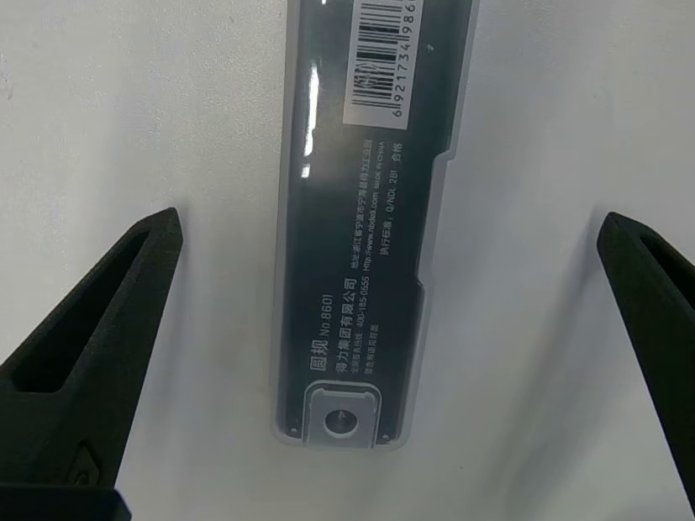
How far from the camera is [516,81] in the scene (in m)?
0.13

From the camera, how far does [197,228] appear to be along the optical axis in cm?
13.8

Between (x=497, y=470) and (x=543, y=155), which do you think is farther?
(x=497, y=470)

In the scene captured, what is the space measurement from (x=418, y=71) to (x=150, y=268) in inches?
2.62

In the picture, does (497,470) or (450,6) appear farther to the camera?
(497,470)

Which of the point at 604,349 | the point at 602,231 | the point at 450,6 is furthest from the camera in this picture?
the point at 604,349

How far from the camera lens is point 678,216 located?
0.442ft

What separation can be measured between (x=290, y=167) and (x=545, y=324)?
0.261 ft

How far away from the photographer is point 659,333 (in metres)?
0.10

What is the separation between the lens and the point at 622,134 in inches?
5.08

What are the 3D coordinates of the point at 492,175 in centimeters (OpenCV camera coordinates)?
(3.5, -2.1, 13.3)

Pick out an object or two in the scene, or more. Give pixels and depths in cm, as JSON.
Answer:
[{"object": "pack", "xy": [353, 243], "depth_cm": 12.1}]

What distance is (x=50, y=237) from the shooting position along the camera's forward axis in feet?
0.46

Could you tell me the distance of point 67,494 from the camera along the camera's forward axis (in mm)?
62

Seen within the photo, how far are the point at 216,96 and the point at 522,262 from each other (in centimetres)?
8.6

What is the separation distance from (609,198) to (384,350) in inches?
2.61

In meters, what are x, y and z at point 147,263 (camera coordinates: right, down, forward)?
(-0.039, 0.001, 0.107)

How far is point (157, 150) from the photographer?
13.2cm
